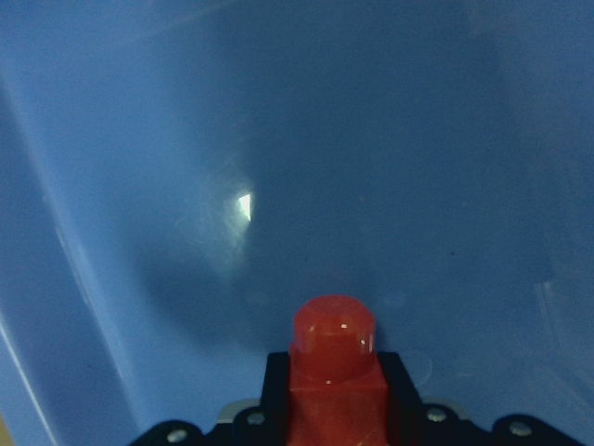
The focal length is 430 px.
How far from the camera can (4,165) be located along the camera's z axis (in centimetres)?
13.5

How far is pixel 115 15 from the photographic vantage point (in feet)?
0.448

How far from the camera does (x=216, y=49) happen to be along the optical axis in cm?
14.0

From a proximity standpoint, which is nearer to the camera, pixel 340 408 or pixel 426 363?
pixel 340 408

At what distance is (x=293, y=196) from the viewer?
15.1cm

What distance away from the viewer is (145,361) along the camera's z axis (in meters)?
0.162

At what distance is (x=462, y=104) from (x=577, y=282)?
0.080 meters

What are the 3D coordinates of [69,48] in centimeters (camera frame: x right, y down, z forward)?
(-7.4, -5.7, 13.8)

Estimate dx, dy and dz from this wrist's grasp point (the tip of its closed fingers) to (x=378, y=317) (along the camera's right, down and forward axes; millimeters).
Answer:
(17, -23, 1)

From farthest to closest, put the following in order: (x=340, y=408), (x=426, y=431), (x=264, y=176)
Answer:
1. (x=264, y=176)
2. (x=340, y=408)
3. (x=426, y=431)

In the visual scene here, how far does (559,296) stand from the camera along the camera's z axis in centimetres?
16.0

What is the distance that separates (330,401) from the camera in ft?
0.408

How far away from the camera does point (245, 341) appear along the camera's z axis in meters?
0.162

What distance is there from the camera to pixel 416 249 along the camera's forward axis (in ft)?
0.511

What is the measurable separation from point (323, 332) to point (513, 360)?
83 mm

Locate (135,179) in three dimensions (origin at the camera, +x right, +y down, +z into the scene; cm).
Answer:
(-5.6, -1.5, 14.8)

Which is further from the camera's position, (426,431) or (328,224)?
(328,224)

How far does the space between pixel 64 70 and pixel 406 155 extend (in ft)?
0.383

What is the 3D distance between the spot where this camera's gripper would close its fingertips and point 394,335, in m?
0.028

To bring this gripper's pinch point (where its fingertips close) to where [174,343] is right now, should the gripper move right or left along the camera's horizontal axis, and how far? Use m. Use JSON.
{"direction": "left", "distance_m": 0.059}

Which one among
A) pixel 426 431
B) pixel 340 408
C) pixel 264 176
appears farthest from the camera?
pixel 264 176

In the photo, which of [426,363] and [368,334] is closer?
[368,334]

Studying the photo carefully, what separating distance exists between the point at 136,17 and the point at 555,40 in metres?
0.136

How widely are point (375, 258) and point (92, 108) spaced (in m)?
0.110

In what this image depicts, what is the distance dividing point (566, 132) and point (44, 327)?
0.610 ft

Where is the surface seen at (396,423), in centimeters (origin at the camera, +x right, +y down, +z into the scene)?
(2.5, 5.1, 11.0)
